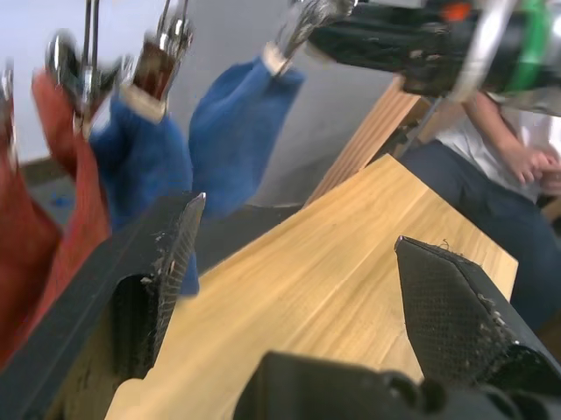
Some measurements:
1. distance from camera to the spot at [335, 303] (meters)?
~0.333 metres
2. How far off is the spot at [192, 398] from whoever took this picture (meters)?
~0.254 metres
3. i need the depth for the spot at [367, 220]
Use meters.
~0.427 metres
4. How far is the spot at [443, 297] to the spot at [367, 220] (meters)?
~0.357 metres
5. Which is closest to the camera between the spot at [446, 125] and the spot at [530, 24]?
The spot at [530, 24]
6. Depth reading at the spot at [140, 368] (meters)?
~0.068 metres
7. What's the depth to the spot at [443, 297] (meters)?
~0.077 metres
